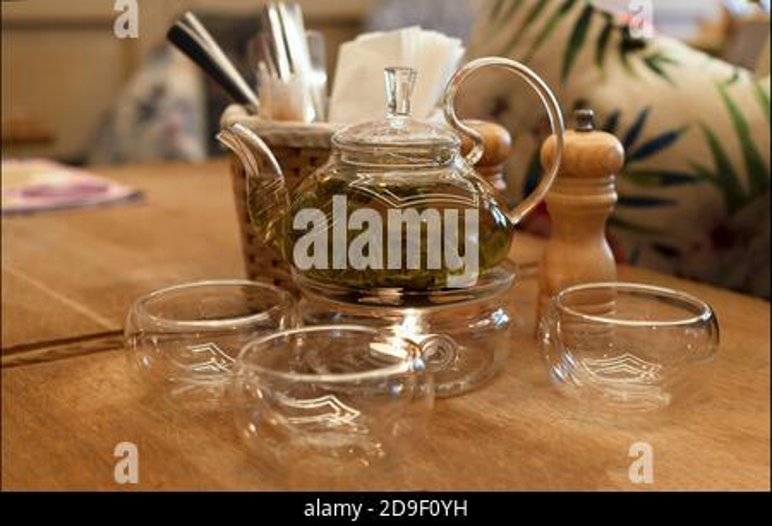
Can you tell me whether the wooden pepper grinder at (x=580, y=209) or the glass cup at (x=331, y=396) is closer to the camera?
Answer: The glass cup.
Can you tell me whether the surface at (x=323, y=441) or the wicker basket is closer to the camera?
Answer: The surface at (x=323, y=441).
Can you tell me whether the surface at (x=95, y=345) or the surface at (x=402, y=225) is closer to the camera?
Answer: The surface at (x=402, y=225).
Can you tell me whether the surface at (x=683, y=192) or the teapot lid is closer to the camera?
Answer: The teapot lid.
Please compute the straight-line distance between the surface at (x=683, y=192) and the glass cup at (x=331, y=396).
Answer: 0.593 m.
